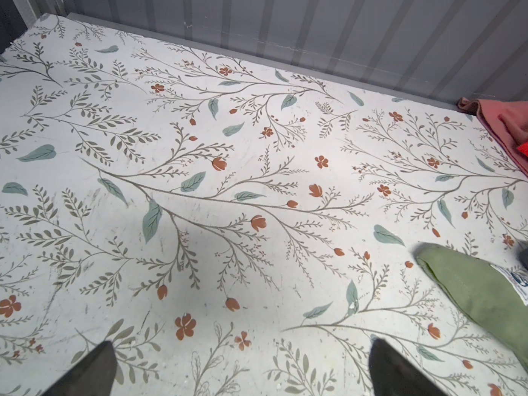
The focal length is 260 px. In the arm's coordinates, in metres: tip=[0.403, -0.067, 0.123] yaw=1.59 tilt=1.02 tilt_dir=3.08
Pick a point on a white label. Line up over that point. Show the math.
White label: pixel (527, 288)
Where the gripper would land: (221, 367)
Error right in the picture: about 0.268 m
Error up in the picture: about 0.053 m
Picture right, in the arm's axes = (cos(yaw), sin(yaw)) = (cos(1.59), sin(1.59)) = (-0.019, 1.000)
Picture up, in the arm's axes = (-sin(yaw), cos(yaw)) = (-1.000, -0.019)
Move = error right * picture right + error up * picture up = 0.268 * (-0.019, 1.000) + 0.053 * (-1.000, -0.019) = (-0.058, 0.267) m
Goal = tip + move = (0.403, -0.067) + (-0.058, 0.267) = (0.345, 0.200) m
Distance to move = sqrt((-0.058)^2 + 0.267^2) = 0.273 m
Lined up to begin with (within 0.02 m)? 0.273 >= 0.02, so no
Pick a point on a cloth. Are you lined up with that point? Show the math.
Cloth: pixel (484, 290)
Where the gripper would land: (221, 367)
Error right in the picture: about 0.225 m
Error up in the picture: about 0.051 m
Picture right, in the arm's axes = (cos(yaw), sin(yaw)) = (cos(1.59), sin(1.59)) = (-0.019, 1.000)
Picture up, in the arm's axes = (-sin(yaw), cos(yaw)) = (-1.000, -0.019)
Move = error right * picture right + error up * picture up = 0.225 * (-0.019, 1.000) + 0.051 * (-1.000, -0.019) = (-0.055, 0.224) m
Goal = tip + move = (0.403, -0.067) + (-0.055, 0.224) = (0.348, 0.157) m
Distance to move = sqrt((-0.055)^2 + 0.224^2) = 0.231 m
Lined up (within 0.02 m)? 0.231 >= 0.02, so no
